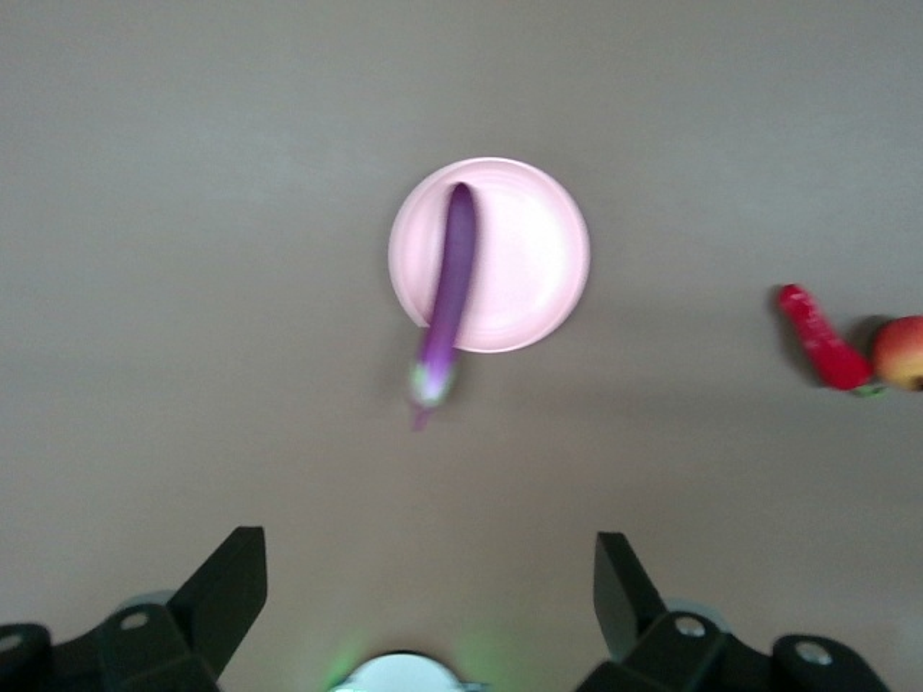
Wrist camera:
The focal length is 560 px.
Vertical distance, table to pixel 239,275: 0 cm
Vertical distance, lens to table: 60 cm
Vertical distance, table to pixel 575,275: 2 cm
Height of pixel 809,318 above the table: 3 cm
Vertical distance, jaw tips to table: 46 cm
